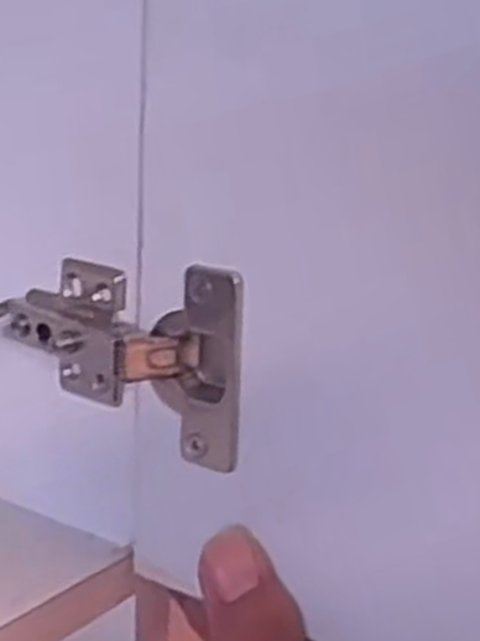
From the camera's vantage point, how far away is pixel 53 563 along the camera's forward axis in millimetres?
356

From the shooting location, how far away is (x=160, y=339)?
0.33 m

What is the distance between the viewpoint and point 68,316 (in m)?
0.36

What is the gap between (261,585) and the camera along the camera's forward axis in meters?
0.32

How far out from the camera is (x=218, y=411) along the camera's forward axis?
0.32 meters

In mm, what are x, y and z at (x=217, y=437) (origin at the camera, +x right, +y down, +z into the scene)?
(-7, 37, 323)

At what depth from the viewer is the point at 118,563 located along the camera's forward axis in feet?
1.16

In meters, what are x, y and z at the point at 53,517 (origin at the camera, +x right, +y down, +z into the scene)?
(-0.068, 0.072, 0.381)

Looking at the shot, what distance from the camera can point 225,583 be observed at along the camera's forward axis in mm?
314

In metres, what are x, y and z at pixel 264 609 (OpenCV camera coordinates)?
(0.008, 0.089, 0.314)

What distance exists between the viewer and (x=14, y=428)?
38.7 cm

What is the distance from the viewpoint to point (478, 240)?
0.46m
